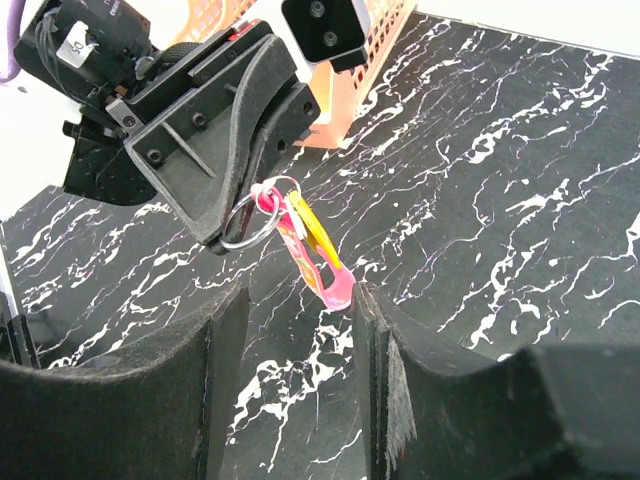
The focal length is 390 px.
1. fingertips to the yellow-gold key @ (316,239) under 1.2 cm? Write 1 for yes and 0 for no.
0
